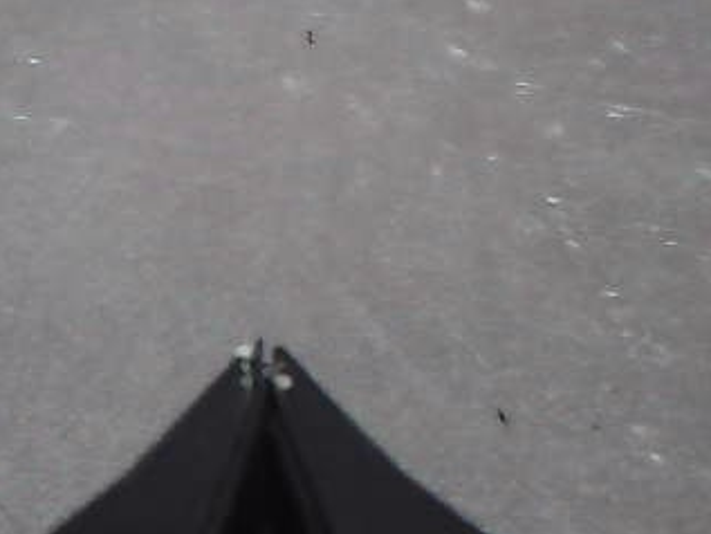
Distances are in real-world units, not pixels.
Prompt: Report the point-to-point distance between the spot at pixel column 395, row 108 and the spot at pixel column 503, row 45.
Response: 10.7 cm.

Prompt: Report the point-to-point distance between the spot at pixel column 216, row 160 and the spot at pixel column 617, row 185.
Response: 16.9 cm.

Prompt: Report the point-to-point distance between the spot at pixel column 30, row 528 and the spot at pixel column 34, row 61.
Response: 24.8 cm.

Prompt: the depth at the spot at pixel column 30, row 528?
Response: 24.8 cm.

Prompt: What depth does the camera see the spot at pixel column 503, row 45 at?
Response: 53.5 cm.

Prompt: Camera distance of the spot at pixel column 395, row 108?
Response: 45.7 cm.

